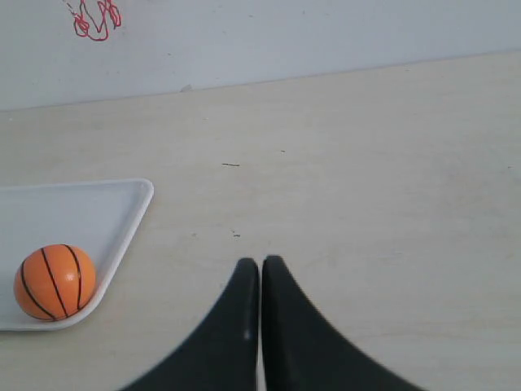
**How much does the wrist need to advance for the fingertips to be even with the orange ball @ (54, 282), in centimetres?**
16

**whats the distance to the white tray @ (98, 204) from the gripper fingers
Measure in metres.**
0.38

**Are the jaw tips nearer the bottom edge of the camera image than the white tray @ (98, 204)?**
yes

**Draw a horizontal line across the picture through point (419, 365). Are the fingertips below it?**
no

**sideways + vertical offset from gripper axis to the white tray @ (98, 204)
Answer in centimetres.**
left: 18, then down: 11

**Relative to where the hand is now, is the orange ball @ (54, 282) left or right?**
left

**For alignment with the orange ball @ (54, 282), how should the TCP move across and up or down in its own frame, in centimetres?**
left: 16, then down: 11

